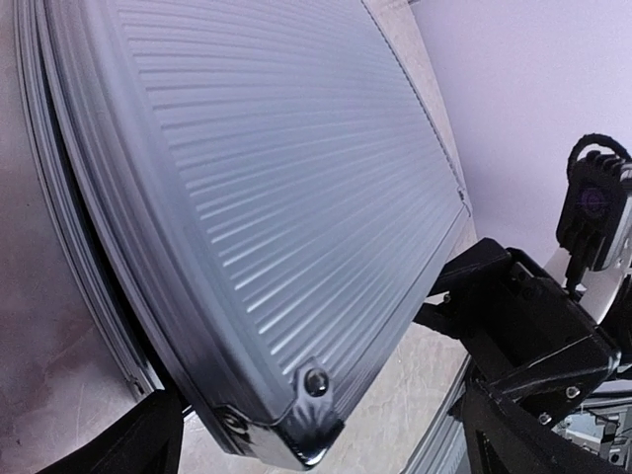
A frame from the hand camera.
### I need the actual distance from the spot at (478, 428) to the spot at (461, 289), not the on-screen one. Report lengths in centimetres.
11 centimetres.

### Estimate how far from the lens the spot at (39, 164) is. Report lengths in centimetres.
10 centimetres.

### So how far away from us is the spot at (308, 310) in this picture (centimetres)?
9 centimetres.

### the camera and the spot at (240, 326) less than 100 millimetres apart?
Yes.

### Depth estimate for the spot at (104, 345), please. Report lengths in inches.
4 inches.

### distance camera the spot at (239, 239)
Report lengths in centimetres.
8 centimetres.

